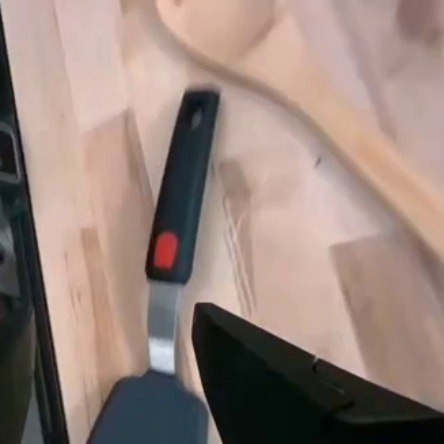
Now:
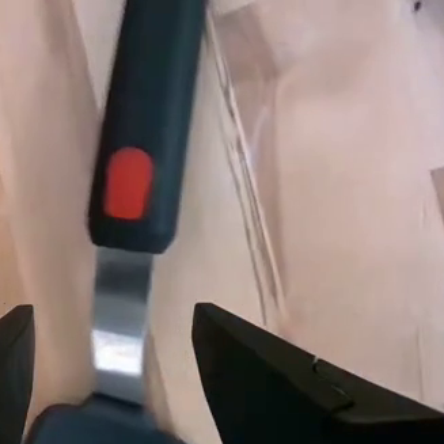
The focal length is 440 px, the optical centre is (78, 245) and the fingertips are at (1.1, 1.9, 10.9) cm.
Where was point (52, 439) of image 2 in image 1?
[122, 398]
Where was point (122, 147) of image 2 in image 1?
[164, 231]
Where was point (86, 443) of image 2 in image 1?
[143, 399]
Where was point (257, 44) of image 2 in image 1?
[239, 178]
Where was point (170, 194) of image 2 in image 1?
[187, 255]
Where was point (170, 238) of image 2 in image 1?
[188, 277]
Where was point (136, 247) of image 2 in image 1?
[169, 280]
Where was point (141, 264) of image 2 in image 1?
[175, 292]
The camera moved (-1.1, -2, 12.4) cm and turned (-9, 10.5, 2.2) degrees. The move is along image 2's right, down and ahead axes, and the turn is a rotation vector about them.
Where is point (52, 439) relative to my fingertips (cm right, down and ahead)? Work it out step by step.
Same point in image 1: (122, 398)
Lens distortion: small
With the camera's turn undone = (122, 398) rotated by (9, -10.5, -2.2) degrees = (45, 323)
Shift in y = 323 - 439 = -116 px
Pixels from centre = 323 - 245 = 78 px
Depth = (focal length · move down - pixels from centre · move ahead) / shift = (440 · (-2) - 78 · 12.4) / (-116) = (-880 - 967.2) / (-116) = -1847.2 / (-116) = 15.9 cm
Right of the camera = (x - centre x) · depth / focal length = (52 - 78) · 15.9 / 440 = -0.9 cm
Down from the camera = (y - centre y) · depth / focal length = (439 - 245) · 15.9 / 440 = 7.0 cm
Offset = (right, down, depth) - fingertips = (-0.9, 7.0, 15.9) - (1.1, 1.9, 10.9) = (-2.0, 5.1, 5.0) cm
Would closing now pinch that exact spot? no
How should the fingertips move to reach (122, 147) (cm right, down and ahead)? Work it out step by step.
Same point in image 1: (164, 231)
Lens distortion: small
With the camera's turn undone = (164, 231) rotated by (9, -10.5, -2.2) degrees = (81, 160)
Shift in x = 81 - 122 = -41 px
Pixels from centre = 81 - 78 = 3 px
Depth = (focal length · move right - pixels from centre · move ahead) / shift = (440 · (-1.1) - 3 · 12.4) / (-41) = (-484 - 37.2) / (-41) = -521.2 / (-41) = 12.7 cm
Right of the camera = (x - centre x) · depth / focal length = (122 - 78) · 12.7 / 440 = 1.3 cm
Down from the camera = (y - centre y) · depth / focal length = (147 - 245) · 12.7 / 440 = -2.8 cm
Offset = (right, down, depth) - fingertips = (1.3, -2.8, 12.7) - (1.1, 1.9, 10.9) = (0.2, -4.7, 1.8) cm
Would closing now pinch that exact spot? no
